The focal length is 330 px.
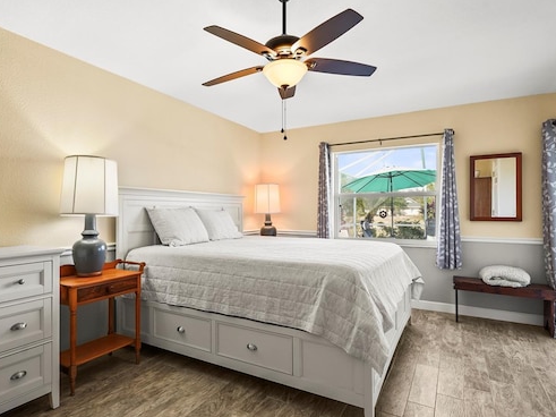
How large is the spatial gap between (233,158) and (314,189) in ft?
4.21

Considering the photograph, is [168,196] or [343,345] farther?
[168,196]

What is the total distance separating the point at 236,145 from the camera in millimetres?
4851

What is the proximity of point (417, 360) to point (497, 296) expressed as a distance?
180 centimetres

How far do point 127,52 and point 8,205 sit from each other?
150 centimetres

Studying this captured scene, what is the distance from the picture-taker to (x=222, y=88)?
352 centimetres

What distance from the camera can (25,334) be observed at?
71.4 inches

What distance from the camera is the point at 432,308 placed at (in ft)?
13.8

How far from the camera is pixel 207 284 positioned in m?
2.45

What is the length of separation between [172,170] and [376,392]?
2912mm

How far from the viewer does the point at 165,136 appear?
364 cm

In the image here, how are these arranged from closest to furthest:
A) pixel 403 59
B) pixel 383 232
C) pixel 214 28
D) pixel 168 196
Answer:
pixel 214 28 < pixel 403 59 < pixel 168 196 < pixel 383 232

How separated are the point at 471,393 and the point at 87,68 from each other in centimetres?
387

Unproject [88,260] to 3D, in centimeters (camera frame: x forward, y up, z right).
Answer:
(235, -38, -140)

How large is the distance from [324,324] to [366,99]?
283 centimetres

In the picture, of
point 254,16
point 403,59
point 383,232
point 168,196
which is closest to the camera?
point 254,16

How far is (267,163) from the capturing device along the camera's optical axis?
5.41 meters

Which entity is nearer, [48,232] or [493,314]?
[48,232]

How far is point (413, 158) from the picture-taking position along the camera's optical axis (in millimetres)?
4537

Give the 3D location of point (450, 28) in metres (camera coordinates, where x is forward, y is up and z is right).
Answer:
(2.49, 1.27, 1.21)

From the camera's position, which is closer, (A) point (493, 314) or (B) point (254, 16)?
(B) point (254, 16)

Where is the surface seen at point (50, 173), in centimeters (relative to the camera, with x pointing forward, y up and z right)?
(256, 28, -183)

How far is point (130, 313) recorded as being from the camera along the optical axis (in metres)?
2.83
